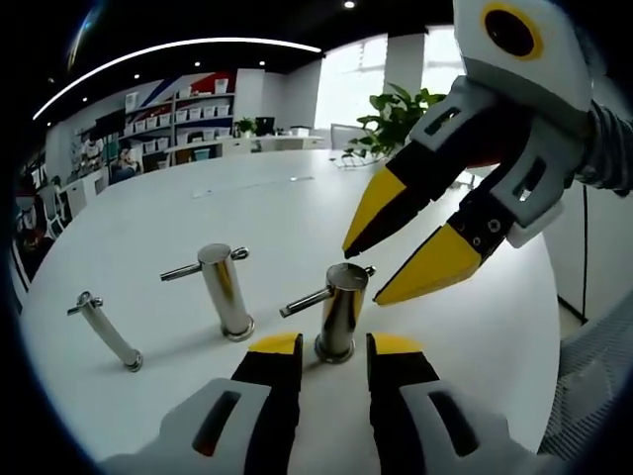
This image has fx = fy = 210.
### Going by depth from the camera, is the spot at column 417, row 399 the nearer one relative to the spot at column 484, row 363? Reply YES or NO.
YES

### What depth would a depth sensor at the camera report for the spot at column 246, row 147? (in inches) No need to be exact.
94 inches

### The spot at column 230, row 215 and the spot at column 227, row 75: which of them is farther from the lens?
the spot at column 227, row 75

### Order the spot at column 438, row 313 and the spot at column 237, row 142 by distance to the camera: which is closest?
the spot at column 438, row 313

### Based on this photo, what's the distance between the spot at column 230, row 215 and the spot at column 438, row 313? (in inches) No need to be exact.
12 inches

